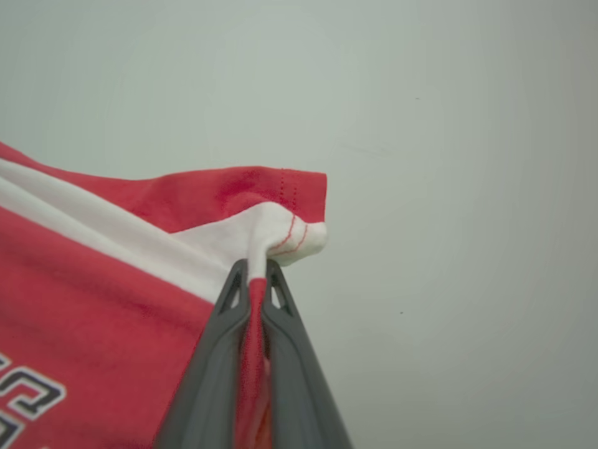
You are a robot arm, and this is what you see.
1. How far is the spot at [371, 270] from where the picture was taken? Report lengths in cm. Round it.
about 61 cm
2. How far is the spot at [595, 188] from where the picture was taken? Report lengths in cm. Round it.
about 51 cm
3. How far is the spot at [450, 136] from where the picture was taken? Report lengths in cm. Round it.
about 52 cm
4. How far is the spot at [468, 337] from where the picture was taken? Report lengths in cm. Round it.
about 61 cm
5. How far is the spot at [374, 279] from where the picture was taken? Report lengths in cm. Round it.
about 61 cm
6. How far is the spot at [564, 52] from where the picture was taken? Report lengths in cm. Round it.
about 54 cm
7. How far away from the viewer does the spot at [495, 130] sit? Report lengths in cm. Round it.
about 52 cm
